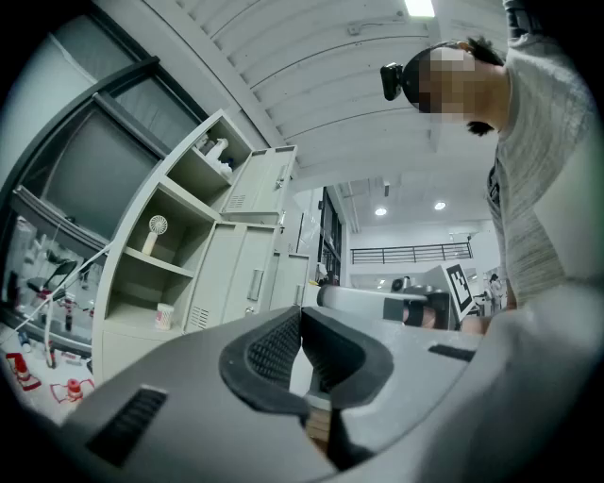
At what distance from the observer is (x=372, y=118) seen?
1.240 meters

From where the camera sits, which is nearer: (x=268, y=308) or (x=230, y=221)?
(x=230, y=221)

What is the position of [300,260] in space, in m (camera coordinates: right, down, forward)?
(-0.008, 0.105, 0.722)

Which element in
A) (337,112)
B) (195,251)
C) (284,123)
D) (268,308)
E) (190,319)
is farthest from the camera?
(284,123)

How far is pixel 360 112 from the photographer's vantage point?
121.3cm

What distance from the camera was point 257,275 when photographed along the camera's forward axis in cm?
41.6

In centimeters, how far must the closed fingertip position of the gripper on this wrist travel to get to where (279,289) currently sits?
61.6

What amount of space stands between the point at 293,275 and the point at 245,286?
12.61 inches

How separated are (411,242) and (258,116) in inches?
170.48

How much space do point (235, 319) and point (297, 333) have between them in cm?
36.7

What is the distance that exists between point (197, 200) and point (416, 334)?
602 millimetres

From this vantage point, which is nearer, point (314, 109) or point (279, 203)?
point (279, 203)

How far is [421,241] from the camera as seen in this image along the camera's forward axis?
323.7cm

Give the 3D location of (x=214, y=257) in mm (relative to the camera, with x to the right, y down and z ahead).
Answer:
(-303, 58, 447)

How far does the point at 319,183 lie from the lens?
7.048ft

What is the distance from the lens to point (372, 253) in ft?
12.586

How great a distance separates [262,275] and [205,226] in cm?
40.8

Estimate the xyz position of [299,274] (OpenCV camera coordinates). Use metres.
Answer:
(-0.013, 0.168, 0.695)

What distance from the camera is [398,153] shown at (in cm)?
154.9

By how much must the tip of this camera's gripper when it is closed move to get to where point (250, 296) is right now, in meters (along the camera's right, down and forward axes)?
(-0.159, 0.113, 0.279)

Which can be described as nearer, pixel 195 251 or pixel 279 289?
pixel 195 251

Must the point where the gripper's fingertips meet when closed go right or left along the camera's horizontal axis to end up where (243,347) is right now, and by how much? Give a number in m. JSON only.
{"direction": "left", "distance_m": 0.034}

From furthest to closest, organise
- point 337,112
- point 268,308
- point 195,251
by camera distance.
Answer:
point 337,112 > point 268,308 > point 195,251

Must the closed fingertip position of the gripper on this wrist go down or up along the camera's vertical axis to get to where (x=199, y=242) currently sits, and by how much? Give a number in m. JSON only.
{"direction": "up", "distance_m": 0.042}

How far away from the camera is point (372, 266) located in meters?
3.722

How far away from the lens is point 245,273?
422 mm

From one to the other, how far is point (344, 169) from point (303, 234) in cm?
127.9
